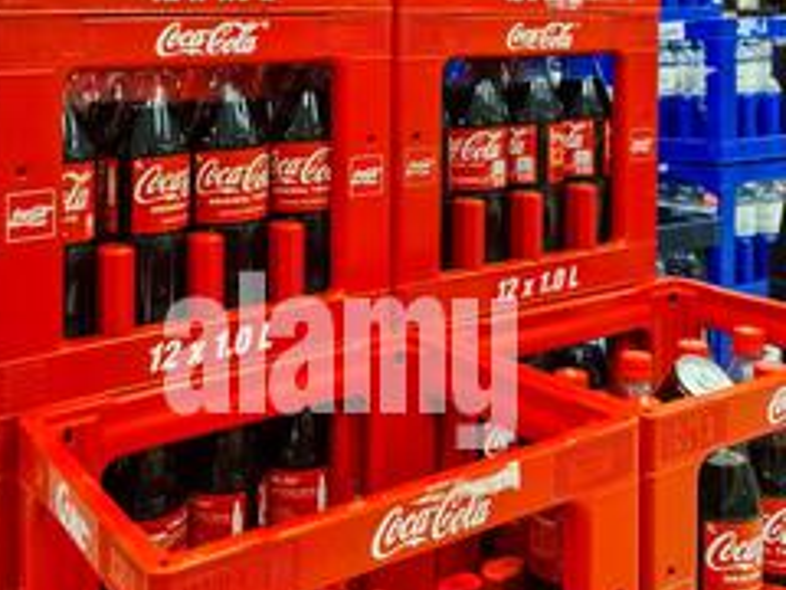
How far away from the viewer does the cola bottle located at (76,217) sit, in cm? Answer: It's 178.7 centimeters away.
